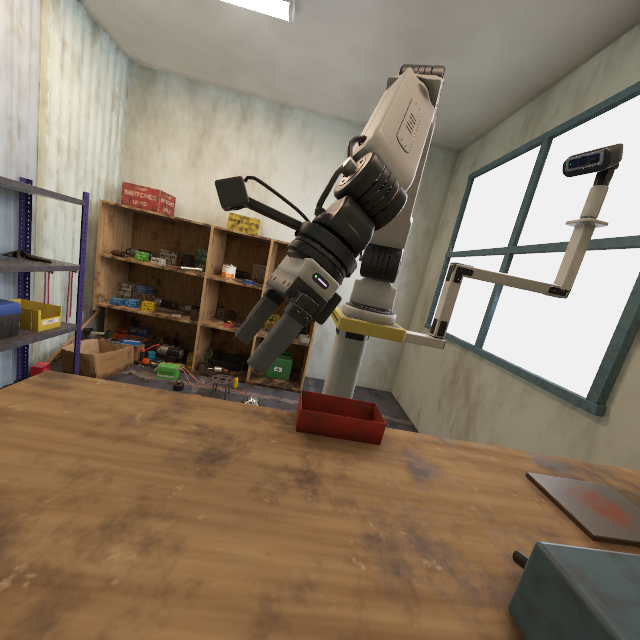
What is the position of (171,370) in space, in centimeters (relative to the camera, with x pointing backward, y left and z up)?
(-218.9, 118.2, -40.2)

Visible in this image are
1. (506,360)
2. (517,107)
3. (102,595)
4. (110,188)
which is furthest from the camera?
(110,188)

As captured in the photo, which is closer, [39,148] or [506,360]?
[506,360]

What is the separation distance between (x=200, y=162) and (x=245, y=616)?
2.92 m

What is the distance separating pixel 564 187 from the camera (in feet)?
4.43

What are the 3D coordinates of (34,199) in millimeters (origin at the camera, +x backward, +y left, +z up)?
(-1687, 1751, 739)

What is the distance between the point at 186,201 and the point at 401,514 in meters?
2.84

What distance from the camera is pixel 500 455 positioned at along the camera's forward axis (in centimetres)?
45.4

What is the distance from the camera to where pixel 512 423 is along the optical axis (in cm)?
138.8

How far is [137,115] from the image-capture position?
91.52 inches

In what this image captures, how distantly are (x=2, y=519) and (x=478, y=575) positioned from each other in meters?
0.39

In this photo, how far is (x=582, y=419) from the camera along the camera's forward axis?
1078mm

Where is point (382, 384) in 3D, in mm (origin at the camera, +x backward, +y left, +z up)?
(-2933, -667, -688)

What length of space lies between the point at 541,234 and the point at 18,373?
321.8cm

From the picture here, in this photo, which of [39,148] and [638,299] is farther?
[39,148]

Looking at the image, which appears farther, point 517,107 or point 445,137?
point 445,137

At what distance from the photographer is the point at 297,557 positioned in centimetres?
22.7

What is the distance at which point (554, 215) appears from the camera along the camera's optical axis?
137.6cm

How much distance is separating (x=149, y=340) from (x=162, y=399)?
2.51 metres

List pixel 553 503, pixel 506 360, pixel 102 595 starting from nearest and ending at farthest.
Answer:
pixel 102 595, pixel 553 503, pixel 506 360

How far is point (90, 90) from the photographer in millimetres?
1942

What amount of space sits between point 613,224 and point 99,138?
124.92 inches

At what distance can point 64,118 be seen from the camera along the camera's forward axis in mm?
1787
